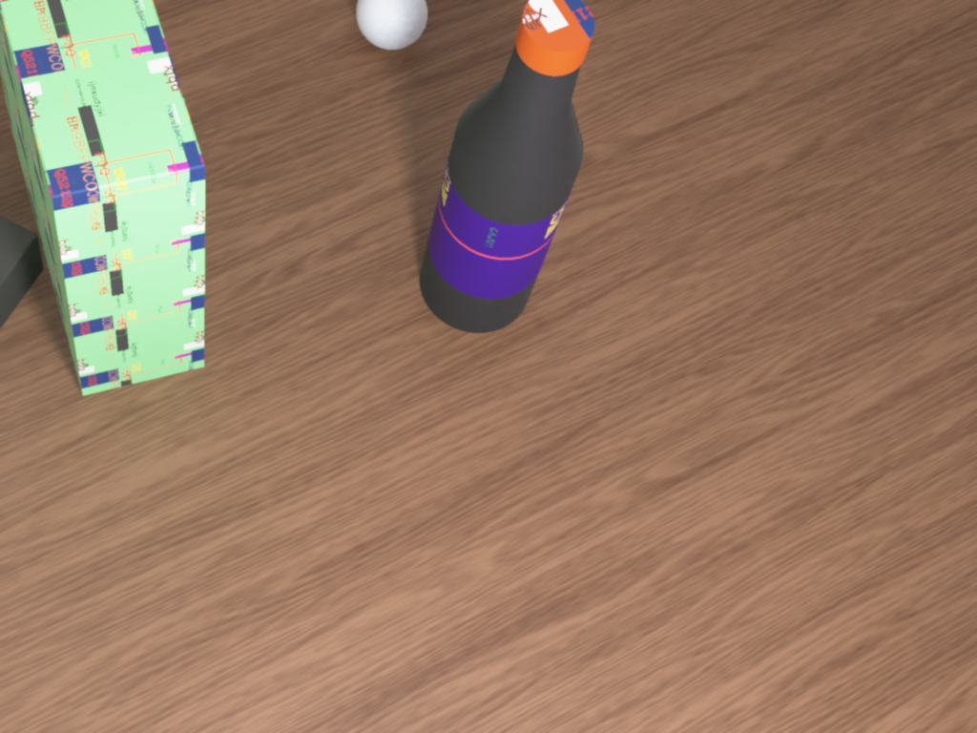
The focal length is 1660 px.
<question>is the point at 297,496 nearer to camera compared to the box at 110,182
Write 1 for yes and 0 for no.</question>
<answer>0</answer>
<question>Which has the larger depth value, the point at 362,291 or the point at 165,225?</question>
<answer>The point at 362,291.</answer>
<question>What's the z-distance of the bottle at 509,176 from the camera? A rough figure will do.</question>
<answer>74 cm.</answer>
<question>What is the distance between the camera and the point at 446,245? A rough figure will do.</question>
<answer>81 cm.</answer>
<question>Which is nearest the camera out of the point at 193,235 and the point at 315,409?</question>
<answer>The point at 193,235.</answer>
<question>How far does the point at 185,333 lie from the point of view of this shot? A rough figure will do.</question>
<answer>80 cm.</answer>
